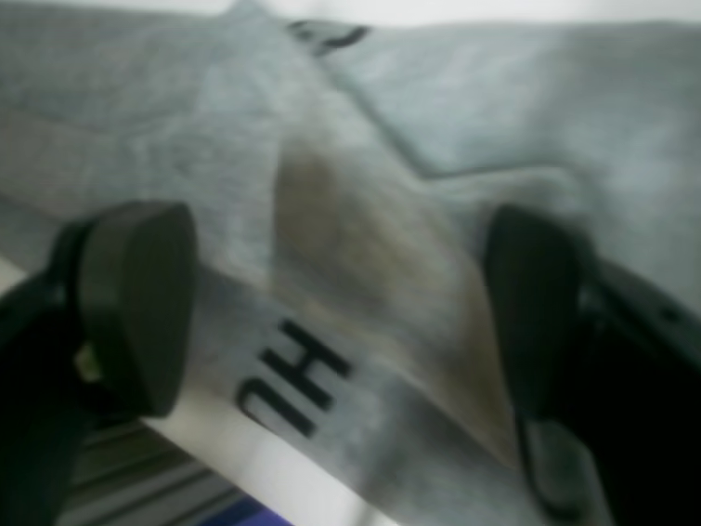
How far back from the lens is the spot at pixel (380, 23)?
18.0 cm

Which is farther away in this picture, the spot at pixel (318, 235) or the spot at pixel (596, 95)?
the spot at pixel (318, 235)

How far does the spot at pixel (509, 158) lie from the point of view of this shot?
13.6 cm

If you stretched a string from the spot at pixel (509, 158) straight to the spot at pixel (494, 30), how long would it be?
4.7 cm

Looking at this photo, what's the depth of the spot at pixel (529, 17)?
15.9 cm

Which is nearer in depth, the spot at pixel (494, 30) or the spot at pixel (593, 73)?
the spot at pixel (593, 73)

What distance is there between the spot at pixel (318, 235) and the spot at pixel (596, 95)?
8.3 cm

